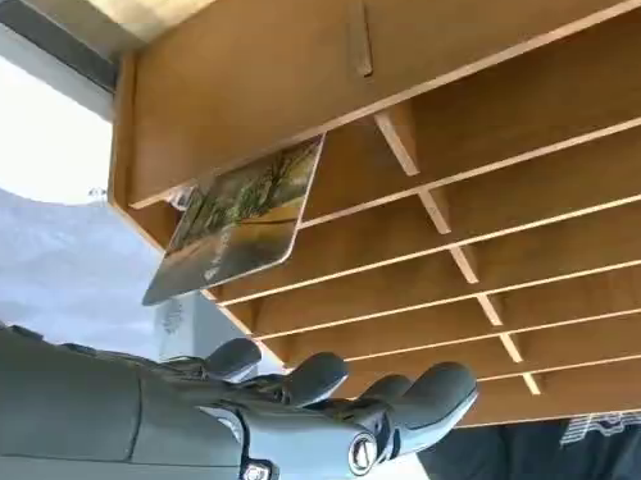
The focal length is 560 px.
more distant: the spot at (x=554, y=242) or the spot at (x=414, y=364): the spot at (x=414, y=364)
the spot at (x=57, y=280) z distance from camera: 2.635 m
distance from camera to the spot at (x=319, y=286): 0.225 m
